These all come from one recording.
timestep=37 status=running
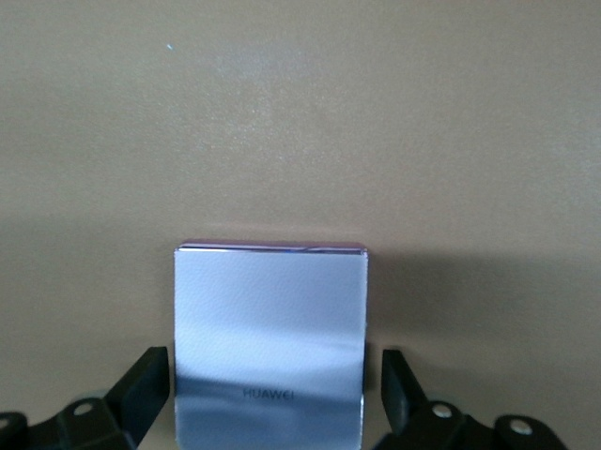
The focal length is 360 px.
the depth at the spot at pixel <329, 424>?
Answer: Looks like 139 mm.
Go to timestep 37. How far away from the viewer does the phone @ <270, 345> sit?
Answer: I'd estimate 140 mm.
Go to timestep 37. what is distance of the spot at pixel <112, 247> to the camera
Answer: The camera is 158 mm from the spot at pixel <112, 247>.
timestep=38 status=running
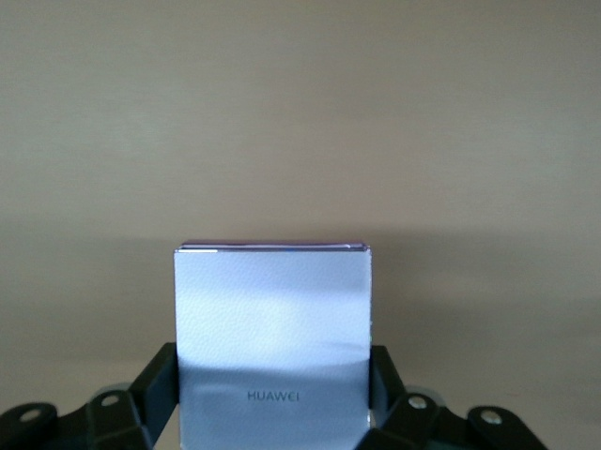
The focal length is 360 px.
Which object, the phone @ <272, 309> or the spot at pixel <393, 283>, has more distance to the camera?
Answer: The spot at pixel <393, 283> is more distant.
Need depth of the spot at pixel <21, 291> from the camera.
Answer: It's about 262 mm away.
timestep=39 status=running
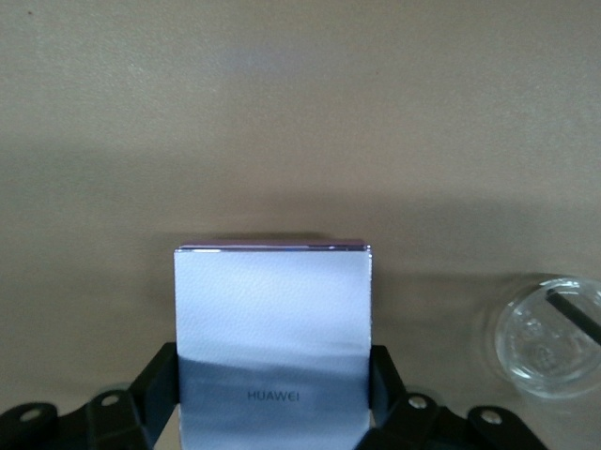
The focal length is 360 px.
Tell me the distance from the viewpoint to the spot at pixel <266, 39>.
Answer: Close to 148 mm.
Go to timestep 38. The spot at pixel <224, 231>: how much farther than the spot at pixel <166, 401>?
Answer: Something like 129 mm.
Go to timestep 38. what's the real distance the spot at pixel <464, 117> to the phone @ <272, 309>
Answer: Somewhere around 210 mm.
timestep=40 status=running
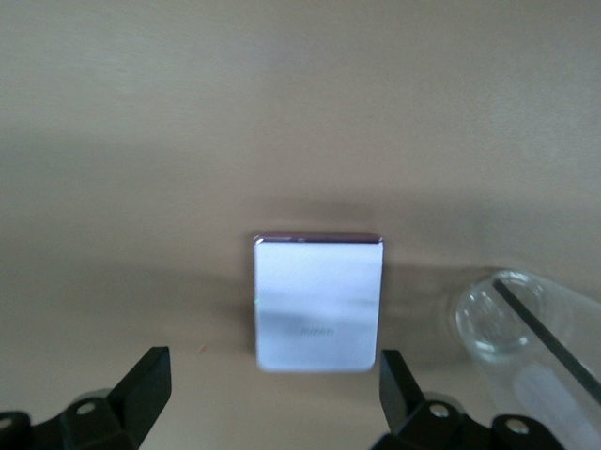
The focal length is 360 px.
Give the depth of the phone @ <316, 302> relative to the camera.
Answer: 218 mm from the camera.
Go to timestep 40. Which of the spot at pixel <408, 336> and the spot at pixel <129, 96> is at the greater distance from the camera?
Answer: Farther: the spot at pixel <408, 336>
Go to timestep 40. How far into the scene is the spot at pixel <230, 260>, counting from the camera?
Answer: Its depth is about 228 mm.
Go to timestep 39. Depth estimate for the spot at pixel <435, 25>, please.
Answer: Approximately 147 mm.
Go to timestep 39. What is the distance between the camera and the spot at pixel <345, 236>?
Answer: It's roughly 165 mm from the lens.
